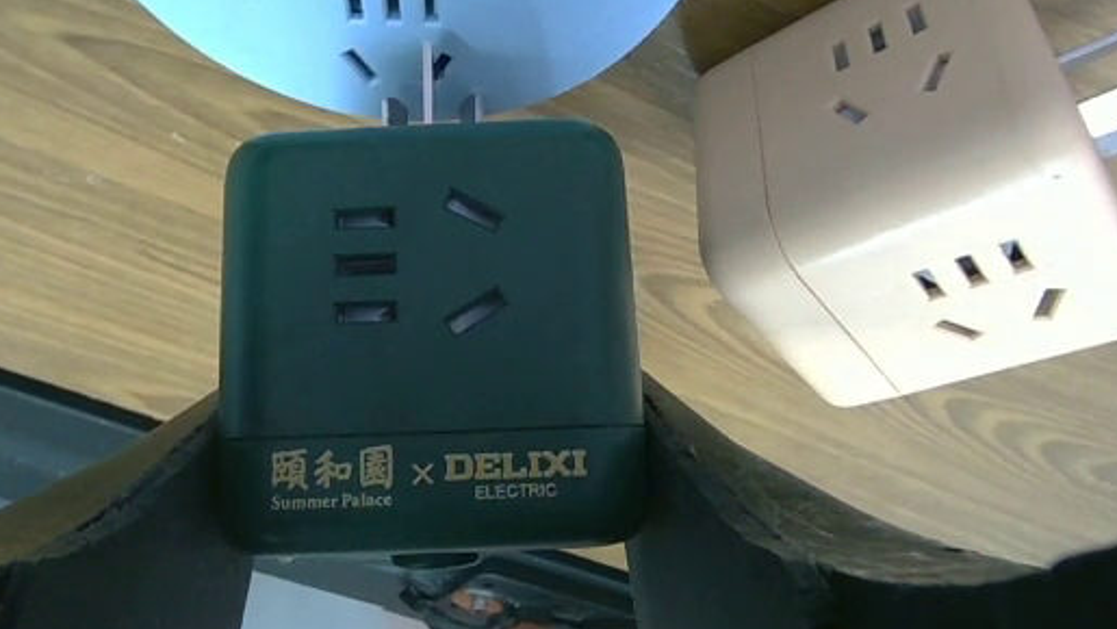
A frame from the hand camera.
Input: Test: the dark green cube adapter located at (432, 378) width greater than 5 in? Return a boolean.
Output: false
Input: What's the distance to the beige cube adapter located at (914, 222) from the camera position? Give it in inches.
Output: 5
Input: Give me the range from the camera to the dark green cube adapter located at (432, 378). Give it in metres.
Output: 0.11
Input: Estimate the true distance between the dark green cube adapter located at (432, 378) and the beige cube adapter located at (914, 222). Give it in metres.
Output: 0.08
